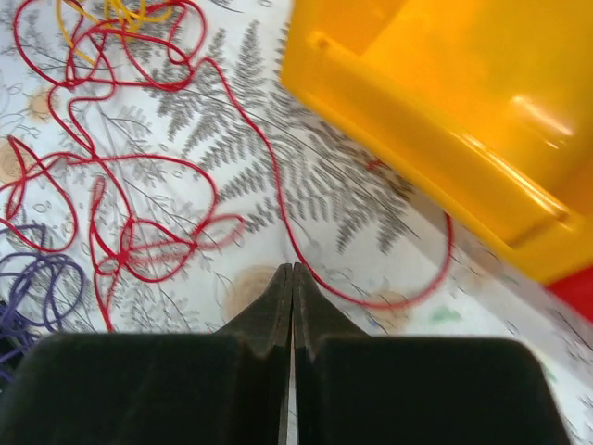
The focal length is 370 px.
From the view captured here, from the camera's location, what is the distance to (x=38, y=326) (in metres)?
0.20

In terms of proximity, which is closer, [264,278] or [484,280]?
[484,280]

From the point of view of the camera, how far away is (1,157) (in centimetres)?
21.5

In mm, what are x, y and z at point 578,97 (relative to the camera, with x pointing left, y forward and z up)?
(-111, 141, 50)

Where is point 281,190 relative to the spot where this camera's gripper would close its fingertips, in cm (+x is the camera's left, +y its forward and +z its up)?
(0.6, 2.3, 3.6)

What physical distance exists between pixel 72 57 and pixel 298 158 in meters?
0.15

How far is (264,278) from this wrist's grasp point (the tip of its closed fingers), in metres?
0.03

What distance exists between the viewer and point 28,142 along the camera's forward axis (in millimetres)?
210

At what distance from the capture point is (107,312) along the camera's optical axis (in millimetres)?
193

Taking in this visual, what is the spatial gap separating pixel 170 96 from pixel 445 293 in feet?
0.54

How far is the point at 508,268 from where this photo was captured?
148 mm

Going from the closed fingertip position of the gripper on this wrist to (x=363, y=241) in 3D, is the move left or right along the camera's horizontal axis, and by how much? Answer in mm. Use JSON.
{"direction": "right", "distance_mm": 31}

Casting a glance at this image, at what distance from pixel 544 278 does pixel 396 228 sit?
0.192ft

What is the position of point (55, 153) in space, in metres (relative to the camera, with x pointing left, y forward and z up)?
(0.138, 0.205, 0.042)

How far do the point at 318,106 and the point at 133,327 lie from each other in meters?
0.14

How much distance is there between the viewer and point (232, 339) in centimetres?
3.5

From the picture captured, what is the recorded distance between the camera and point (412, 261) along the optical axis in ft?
0.51

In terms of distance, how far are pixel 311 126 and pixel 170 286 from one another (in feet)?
0.35

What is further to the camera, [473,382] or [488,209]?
[488,209]

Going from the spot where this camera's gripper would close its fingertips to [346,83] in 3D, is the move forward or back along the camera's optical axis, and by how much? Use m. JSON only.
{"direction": "back", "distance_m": 0.024}

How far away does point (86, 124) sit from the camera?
20.1 cm

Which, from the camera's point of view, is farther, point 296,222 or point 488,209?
point 296,222

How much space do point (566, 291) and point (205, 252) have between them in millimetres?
147

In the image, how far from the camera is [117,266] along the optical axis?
192 mm

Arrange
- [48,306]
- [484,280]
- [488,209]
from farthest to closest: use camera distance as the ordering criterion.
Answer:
[48,306]
[484,280]
[488,209]

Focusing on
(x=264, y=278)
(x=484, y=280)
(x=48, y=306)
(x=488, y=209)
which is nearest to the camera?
(x=488, y=209)

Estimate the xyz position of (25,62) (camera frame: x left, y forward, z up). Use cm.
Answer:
(16.0, 21.3, 9.7)
